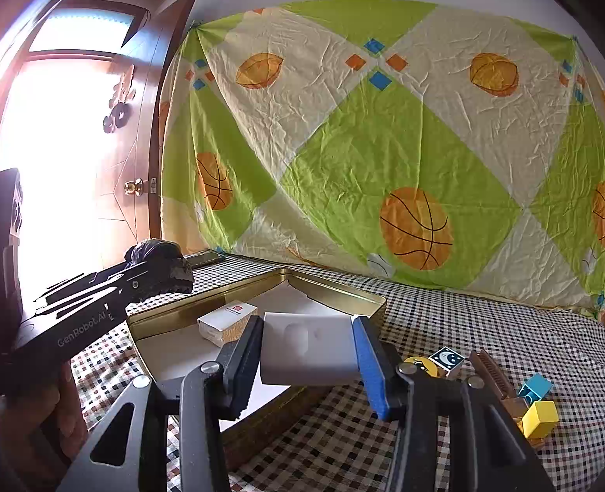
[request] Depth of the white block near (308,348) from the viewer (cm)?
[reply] The depth is 10.5 centimetres.
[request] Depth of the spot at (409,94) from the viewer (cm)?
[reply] The depth is 37.5 centimetres.
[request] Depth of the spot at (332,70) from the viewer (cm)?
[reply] The depth is 42.2 centimetres.
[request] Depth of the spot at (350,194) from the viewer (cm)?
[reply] The depth is 46.8 centimetres.
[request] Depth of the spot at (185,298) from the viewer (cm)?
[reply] The depth is 28.0 centimetres.
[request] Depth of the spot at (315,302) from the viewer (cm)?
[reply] The depth is 38.4 centimetres.
